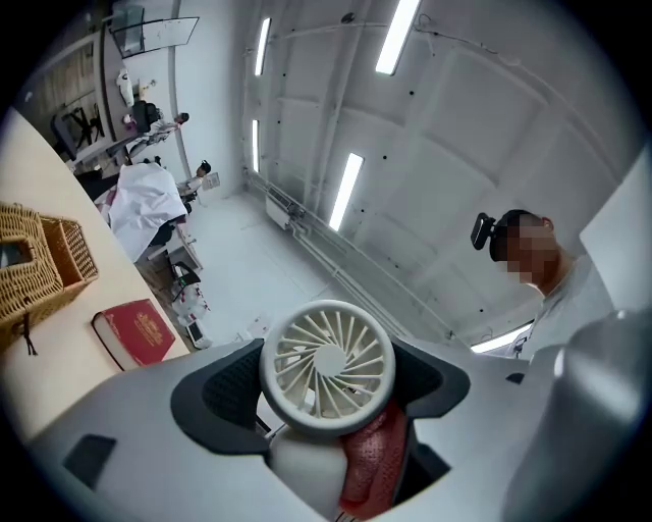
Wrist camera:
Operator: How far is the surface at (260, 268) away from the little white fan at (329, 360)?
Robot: 3.41 meters
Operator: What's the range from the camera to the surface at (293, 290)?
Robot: 3.09 meters
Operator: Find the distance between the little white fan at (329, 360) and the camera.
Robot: 0.07 meters
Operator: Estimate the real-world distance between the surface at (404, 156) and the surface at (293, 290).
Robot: 3.12 meters
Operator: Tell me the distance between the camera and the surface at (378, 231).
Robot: 3.08 meters
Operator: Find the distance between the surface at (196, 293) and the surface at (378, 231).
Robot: 3.73 meters
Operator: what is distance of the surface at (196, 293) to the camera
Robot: 2.29 meters
